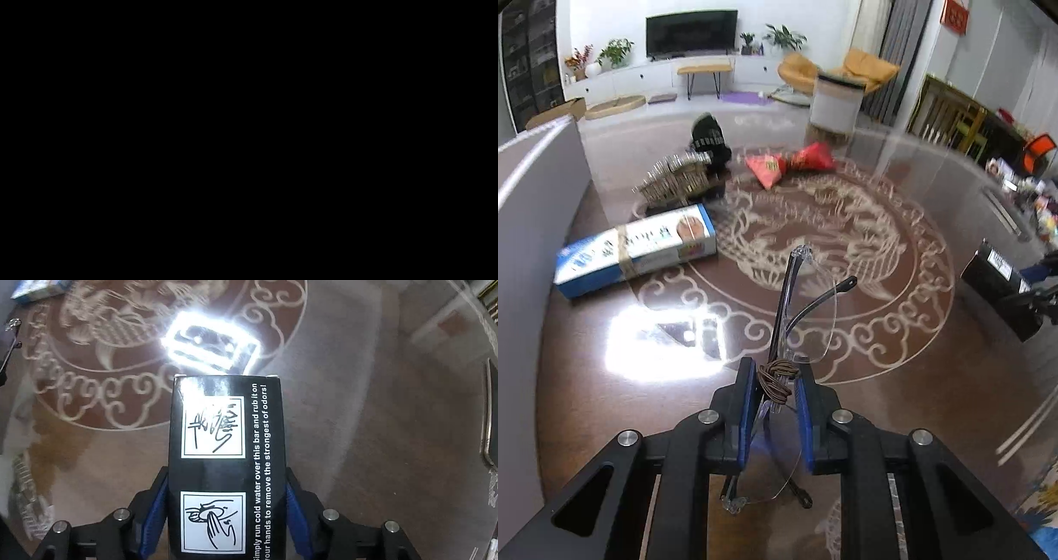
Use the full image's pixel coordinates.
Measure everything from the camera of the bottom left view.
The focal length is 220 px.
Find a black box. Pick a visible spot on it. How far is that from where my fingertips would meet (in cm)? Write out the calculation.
Where the fingertips would meet: pixel (226, 475), depth ≈ 12.9 cm
Black box: pixel (226, 469), depth ≈ 9.8 cm
Forward = object depth − fingertip depth = 9.8 − 12.9 = -3.1 cm
Right of the fingertips ≈ 0.0 cm
Down from the fingertips ≈ -1.1 cm
Total distance = √(forward² + right² + down²) = √((-3.1)² + 0.0² + (-1.1)²) = 3.3 cm
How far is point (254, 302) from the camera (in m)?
0.18
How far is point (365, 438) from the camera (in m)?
0.15
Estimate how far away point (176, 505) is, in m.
0.09
